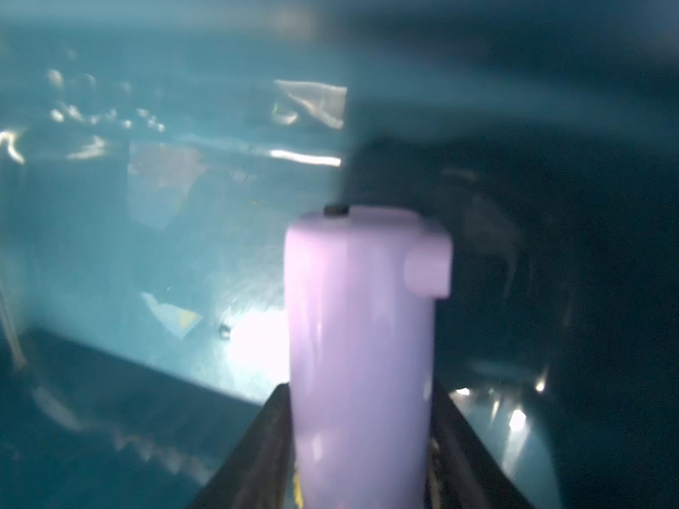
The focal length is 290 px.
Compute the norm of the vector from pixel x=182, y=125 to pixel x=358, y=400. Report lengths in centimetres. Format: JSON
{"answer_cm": 9.3}
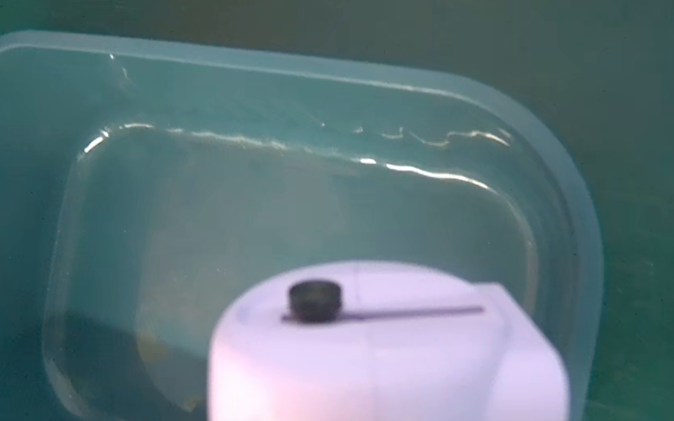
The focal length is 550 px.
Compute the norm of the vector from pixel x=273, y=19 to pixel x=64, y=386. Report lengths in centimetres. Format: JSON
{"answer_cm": 19.0}
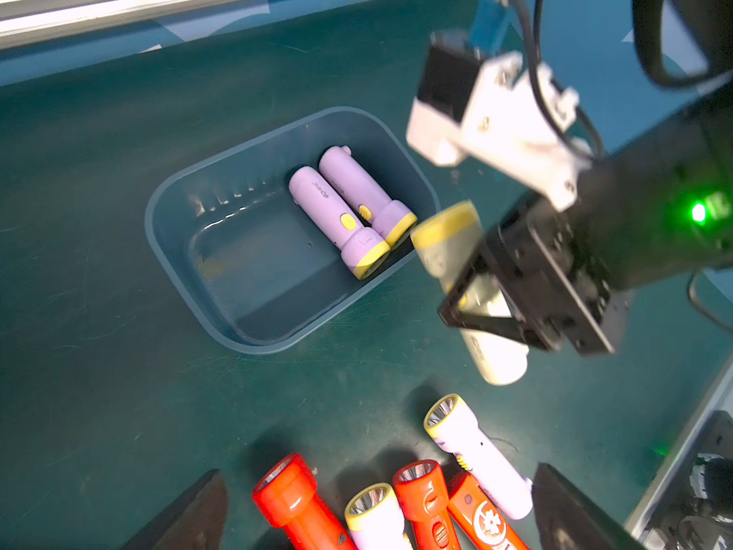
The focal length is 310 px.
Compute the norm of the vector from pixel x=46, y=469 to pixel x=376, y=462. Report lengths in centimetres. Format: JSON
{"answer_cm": 26.0}
